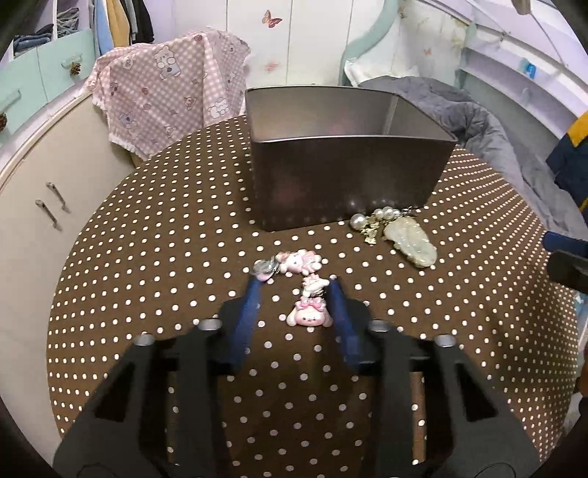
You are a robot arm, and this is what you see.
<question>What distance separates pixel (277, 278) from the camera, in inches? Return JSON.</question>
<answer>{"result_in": 5.1}</answer>
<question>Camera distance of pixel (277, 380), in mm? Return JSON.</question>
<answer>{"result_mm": 93}</answer>
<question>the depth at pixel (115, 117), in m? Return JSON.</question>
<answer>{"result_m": 0.588}</answer>
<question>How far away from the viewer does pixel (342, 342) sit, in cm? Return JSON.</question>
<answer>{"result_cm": 7.9}</answer>
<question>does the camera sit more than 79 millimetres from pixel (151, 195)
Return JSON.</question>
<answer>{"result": true}</answer>
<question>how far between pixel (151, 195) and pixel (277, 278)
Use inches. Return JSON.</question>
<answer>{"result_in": 5.4}</answer>
